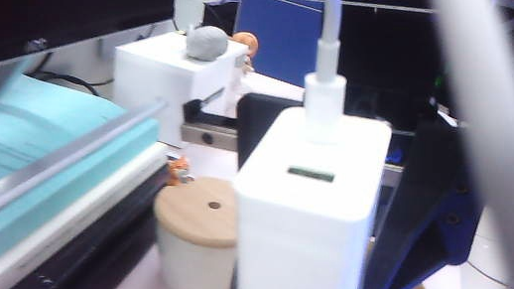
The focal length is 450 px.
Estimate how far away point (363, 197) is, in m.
0.099
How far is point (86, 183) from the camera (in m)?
0.405
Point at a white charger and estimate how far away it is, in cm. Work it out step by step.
Pixel: (312, 251)
Opposite edges: (238, 231), (364, 256)
Apparent size = √((364 − 238)² + (256 − 231)²) = 128 px
Physical size ≈ 3.0 cm
Depth = focal length × physical size ÷ apparent size = 450 × 3.0 ÷ 128 = 10.5 cm
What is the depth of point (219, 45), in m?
0.699
